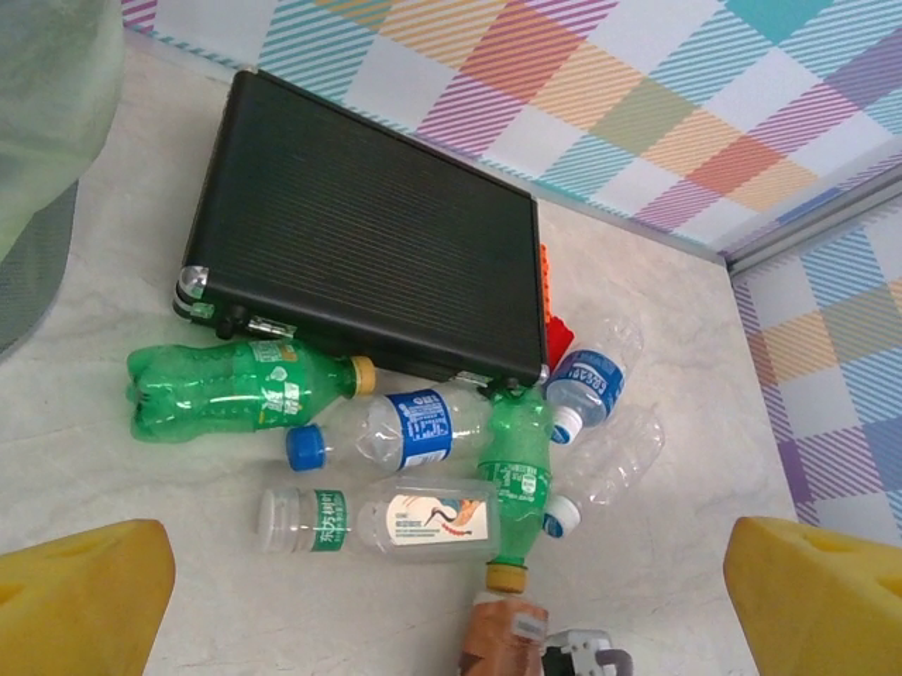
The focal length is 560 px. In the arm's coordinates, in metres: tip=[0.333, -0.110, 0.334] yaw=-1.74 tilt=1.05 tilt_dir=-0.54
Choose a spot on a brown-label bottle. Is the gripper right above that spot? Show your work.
Brown-label bottle: pixel (505, 633)
Spot straight below the gripper: (163, 609)
Offset right in the picture ≈ 0.204 m
Offset up in the picture ≈ -0.012 m
Picture right, in the arm's axes = (cos(yaw), sin(yaw)) = (cos(-1.74), sin(-1.74)) = (-0.168, -0.986)
Picture up, in the arm's axes = (-sin(yaw), cos(yaw)) = (0.986, -0.168)
Move = offset right · picture right + offset up · picture up = 0.204 · (-0.168, -0.986) + (-0.012) · (0.986, -0.168) = (-0.046, -0.199) m
Target = tip + move = (0.333, -0.110) + (-0.046, -0.199) = (0.287, -0.309) m
Length of the move = √((-0.046)² + (-0.199)²) = 0.204 m
Lined up (within 0.02 m)? 0.204 ≥ 0.02, so no
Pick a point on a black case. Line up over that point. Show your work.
Black case: pixel (343, 235)
Spot straight below the gripper: (163, 609)
Offset right in the picture ≈ 0.060 m
Offset up in the picture ≈ 0.252 m
Picture right, in the arm's axes = (cos(yaw), sin(yaw)) = (cos(-1.74), sin(-1.74)) = (-0.168, -0.986)
Picture up, in the arm's axes = (-sin(yaw), cos(yaw)) = (0.986, -0.168)
Move = offset right · picture right + offset up · picture up = 0.060 · (-0.168, -0.986) + 0.252 · (0.986, -0.168) = (0.238, -0.101) m
Target = tip + move = (0.333, -0.110) + (0.238, -0.101) = (0.571, -0.211) m
Length of the move = √(0.238² + (-0.101)²) = 0.259 m
Lined up before moving (within 0.02 m)? 0.259 ≥ 0.02, so no
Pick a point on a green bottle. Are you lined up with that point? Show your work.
Green bottle: pixel (189, 393)
Spot straight below the gripper: (163, 609)
Offset right in the picture ≈ -0.018 m, ignoring height (the point only appears right of the landing spot because of the viewpoint)
Offset up in the picture ≈ 0.115 m
Picture right, in the arm's axes = (cos(yaw), sin(yaw)) = (cos(-1.74), sin(-1.74)) = (-0.168, -0.986)
Picture up, in the arm's axes = (-sin(yaw), cos(yaw)) = (0.986, -0.168)
Move = offset right · picture right + offset up · picture up = -0.018 · (-0.168, -0.986) + 0.115 · (0.986, -0.168) = (0.116, -0.002) m
Target = tip + move = (0.333, -0.110) + (0.116, -0.002) = (0.449, -0.112) m
Length of the move = √(0.116² + (-0.002)²) = 0.116 m
Lined up (within 0.02 m)? 0.116 ≥ 0.02, so no
